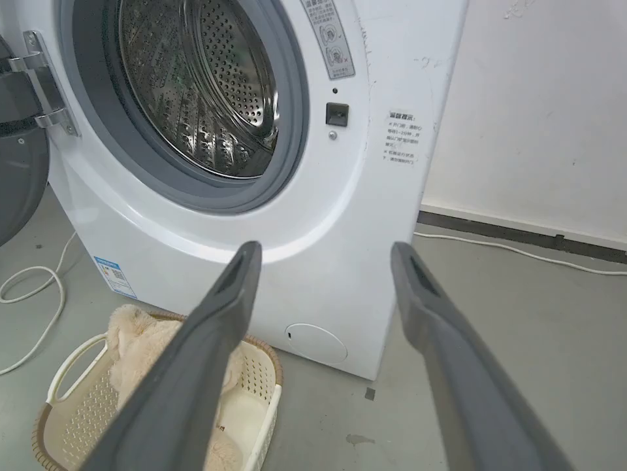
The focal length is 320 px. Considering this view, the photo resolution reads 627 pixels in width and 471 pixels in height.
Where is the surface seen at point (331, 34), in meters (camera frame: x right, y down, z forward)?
(0.016, -0.183, 0.302)

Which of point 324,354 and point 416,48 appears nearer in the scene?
point 416,48

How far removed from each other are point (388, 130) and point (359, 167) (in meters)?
0.05

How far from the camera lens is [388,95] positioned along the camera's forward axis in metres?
0.29

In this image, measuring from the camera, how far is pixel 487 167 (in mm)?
787

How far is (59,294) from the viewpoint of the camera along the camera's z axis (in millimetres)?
767

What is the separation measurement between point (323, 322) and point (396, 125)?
332mm

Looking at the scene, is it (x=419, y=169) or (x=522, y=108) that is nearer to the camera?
(x=419, y=169)

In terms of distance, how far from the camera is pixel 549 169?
739 mm

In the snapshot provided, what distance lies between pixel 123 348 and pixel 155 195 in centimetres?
24.2

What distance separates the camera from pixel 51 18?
1.317 ft

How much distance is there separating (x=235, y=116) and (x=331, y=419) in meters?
0.64

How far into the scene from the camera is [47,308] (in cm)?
73.4

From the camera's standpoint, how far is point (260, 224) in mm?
465

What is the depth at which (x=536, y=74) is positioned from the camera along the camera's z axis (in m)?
0.66

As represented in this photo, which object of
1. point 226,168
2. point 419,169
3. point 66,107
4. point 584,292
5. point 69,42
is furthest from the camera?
point 584,292

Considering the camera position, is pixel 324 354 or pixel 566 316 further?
pixel 566 316

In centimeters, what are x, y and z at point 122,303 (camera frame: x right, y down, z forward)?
(-45.1, 16.0, 74.3)

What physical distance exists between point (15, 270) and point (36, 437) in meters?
0.68

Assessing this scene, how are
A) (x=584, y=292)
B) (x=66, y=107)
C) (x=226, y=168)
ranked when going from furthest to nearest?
(x=584, y=292)
(x=226, y=168)
(x=66, y=107)

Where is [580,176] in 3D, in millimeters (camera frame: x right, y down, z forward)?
(614, -136, 723)

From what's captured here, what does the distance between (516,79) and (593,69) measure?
0.442ft

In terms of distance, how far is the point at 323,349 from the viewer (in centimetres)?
56.7
